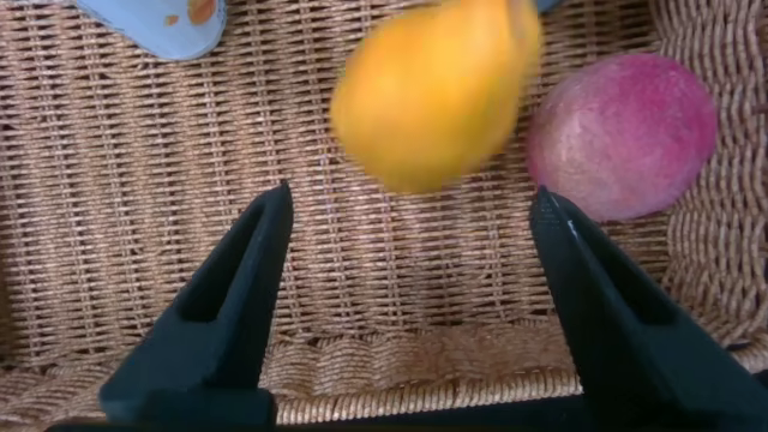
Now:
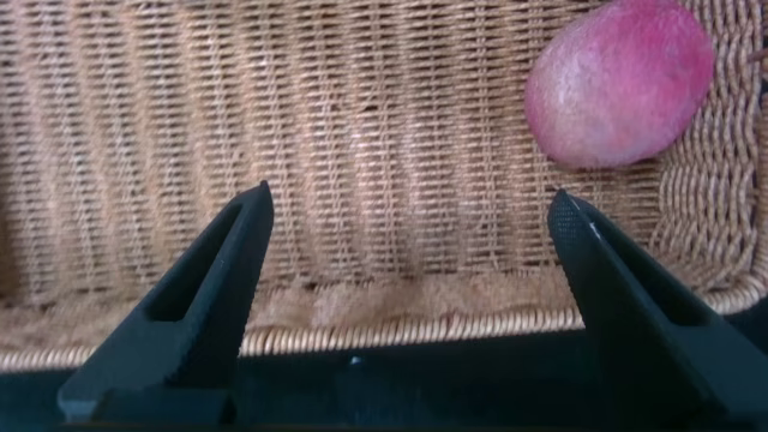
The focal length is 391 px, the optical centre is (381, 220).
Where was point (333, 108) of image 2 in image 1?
[331, 161]
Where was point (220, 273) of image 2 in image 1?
on the gripper
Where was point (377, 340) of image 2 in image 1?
[381, 412]
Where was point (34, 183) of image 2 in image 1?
[33, 243]
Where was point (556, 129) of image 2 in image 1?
[558, 185]
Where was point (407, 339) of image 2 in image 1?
[413, 408]
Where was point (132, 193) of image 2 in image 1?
[131, 252]
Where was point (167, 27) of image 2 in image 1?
[164, 85]
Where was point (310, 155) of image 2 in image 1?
[309, 209]
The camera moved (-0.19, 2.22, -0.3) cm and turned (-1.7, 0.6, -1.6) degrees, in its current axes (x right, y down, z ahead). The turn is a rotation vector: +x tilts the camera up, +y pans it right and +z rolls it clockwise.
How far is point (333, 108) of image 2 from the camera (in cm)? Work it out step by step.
Same point in image 1: (331, 161)
Lens distortion: small
With the camera's turn undone = (331, 161) rotated by (1.7, -0.6, 1.6) degrees = (328, 148)
Parallax in y = 148 - 108 = 40 px
Pixels from centre = 148 - 220 = -72 px
Depth = (focal length · move down - pixels from centre · move ahead) / parallax = (391 · 2.22 - (-72) · (-0.3)) / 40 = (868.02 - 21.6) / 40 = 846.42 / 40 = 21.2 cm
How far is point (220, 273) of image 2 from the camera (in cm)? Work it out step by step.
Same point in image 1: it moves with the camera, so can't triangulate
Depth by eye ≈ 8.8 cm
